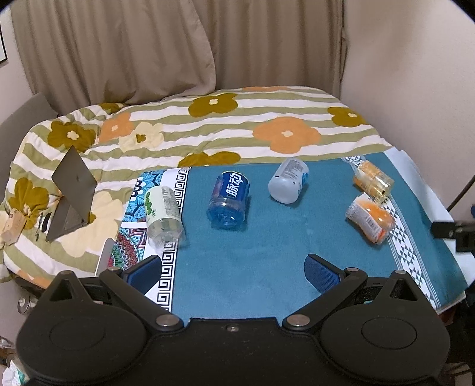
Once the photo is flipped left to right, which side of the frame holds the grey laptop, left or right?
right

If the grey laptop gets towed away from the middle of the image, which side goes last, right or left?
right

If a tool must reach the orange cup near (369, 218) from the side not facing the blue cup near (228, 197), is that right or left, from the camera's view?
right

If a sensor reports each object's distance from the lens in meters, which reading would be lower, the grey laptop or the orange cup near (369, 218)?
the orange cup

Someone says the blue cup near (228, 197) is nearer to the camera than the grey laptop. Are they right?
yes

Turn the photo upside down with a half-turn. Is the blue cup near (228, 197) then to the left or right of the yellow-orange cup near (372, 181)?
right

